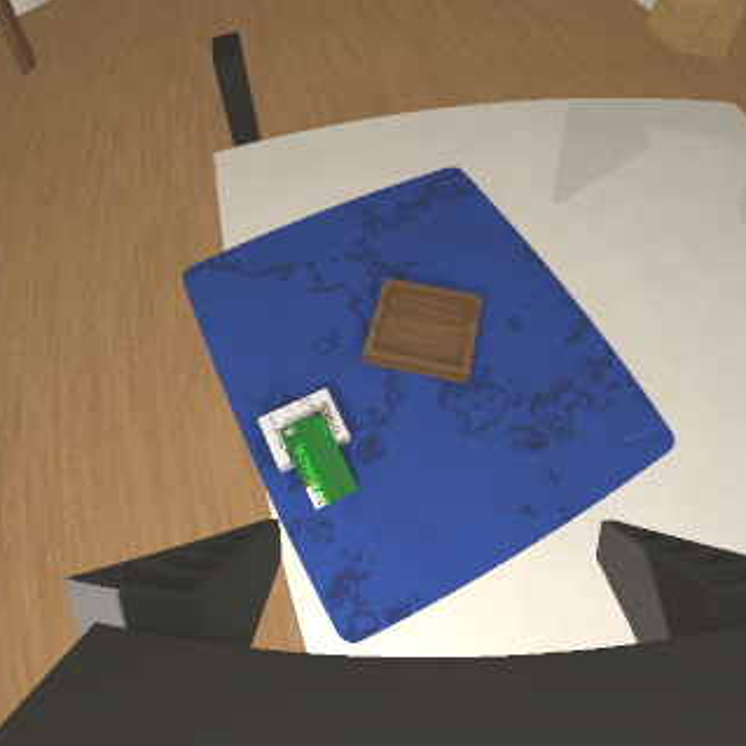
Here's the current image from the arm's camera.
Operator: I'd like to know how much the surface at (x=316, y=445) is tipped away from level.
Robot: about 19 degrees
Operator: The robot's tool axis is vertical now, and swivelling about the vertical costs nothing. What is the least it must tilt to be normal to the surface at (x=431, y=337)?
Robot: about 0 degrees
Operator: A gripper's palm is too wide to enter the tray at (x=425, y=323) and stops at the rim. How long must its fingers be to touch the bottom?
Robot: about 0.01 m
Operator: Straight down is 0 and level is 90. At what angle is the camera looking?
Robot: about 27 degrees
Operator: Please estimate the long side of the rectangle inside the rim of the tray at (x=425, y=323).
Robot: about 0.09 m
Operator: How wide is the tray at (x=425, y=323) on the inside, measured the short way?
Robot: about 0.08 m
